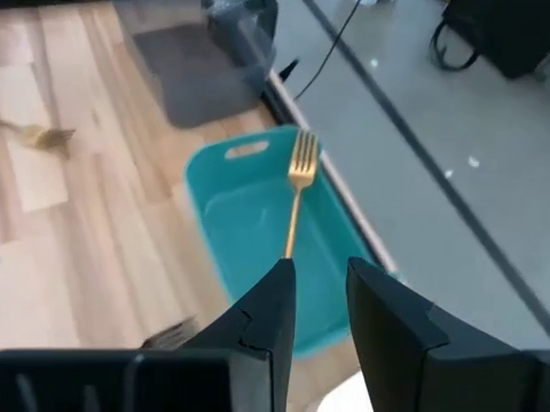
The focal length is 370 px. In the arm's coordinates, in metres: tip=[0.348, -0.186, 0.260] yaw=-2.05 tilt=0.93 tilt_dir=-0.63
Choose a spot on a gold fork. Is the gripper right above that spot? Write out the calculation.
Gold fork: at (304, 161)
Where the gripper would land: (242, 382)
Error right in the image ≈ 0.044 m
Error up in the image ≈ 0.201 m
Image right, in the arm's axes = (cos(yaw), sin(yaw)) = (cos(-2.05), sin(-2.05)) = (-0.461, -0.887)
Image up, in the arm's axes = (-sin(yaw), cos(yaw)) = (0.887, -0.461)
Move = error right × image right + error up × image up = 0.044 × (-0.461, -0.887) + 0.201 × (0.887, -0.461) = (0.158, -0.132) m
New position = tip + move = (0.348, -0.186) + (0.158, -0.132) = (0.506, -0.318) m
Length of the move = √(0.158² + (-0.132)²) = 0.206 m
Lined up (within 0.02 m)? 0.206 ≥ 0.02, so no
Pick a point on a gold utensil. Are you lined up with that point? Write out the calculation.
Gold utensil: at (44, 137)
Where the gripper would land: (242, 382)
Error right in the image ≈ -0.234 m
Error up in the image ≈ 0.237 m
Image right, in the arm's axes = (cos(yaw), sin(yaw)) = (cos(-2.05), sin(-2.05)) = (-0.461, -0.887)
Image up, in the arm's axes = (-sin(yaw), cos(yaw)) = (0.887, -0.461)
Move = error right × image right + error up × image up = -0.234 × (-0.461, -0.887) + 0.237 × (0.887, -0.461) = (0.318, 0.098) m
New position = tip + move = (0.348, -0.186) + (0.318, 0.098) = (0.666, -0.088) m
Length of the move = √(0.318² + 0.098²) = 0.333 m
Lined up (within 0.02 m)? 0.333 ≥ 0.02, so no
